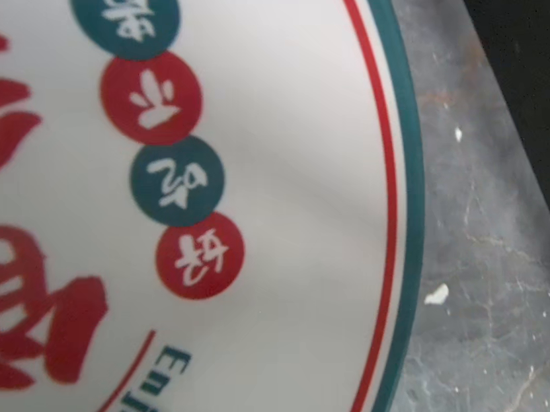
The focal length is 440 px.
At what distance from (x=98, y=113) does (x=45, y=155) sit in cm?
1.1

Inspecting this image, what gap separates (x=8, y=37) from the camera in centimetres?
9.0

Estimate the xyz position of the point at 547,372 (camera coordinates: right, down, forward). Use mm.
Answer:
(122, 71, 177)

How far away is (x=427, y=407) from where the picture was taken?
5.75 inches

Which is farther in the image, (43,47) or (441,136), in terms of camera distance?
(441,136)

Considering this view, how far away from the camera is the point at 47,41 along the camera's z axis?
0.303 feet

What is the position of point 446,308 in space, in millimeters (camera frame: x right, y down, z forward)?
(60, 34, 148)

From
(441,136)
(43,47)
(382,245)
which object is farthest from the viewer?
(441,136)

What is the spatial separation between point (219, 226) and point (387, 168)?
0.043 m

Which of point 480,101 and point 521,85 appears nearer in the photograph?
point 521,85

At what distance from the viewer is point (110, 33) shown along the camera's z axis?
3.75 inches

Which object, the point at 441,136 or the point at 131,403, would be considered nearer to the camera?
the point at 131,403

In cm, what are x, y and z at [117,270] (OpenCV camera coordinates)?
(-2.9, 1.2, 10.0)

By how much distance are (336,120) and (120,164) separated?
0.047 m

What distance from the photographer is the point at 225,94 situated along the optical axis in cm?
10.4

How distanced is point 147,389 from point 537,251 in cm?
15.2

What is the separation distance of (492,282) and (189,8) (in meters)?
0.133

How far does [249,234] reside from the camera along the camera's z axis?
0.109 meters

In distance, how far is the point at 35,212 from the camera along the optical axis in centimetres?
9.5

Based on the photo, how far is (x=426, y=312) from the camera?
0.144 m

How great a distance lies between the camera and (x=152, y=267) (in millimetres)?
102

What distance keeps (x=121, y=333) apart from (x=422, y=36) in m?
0.112

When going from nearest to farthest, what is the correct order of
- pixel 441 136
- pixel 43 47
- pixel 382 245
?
pixel 43 47
pixel 382 245
pixel 441 136
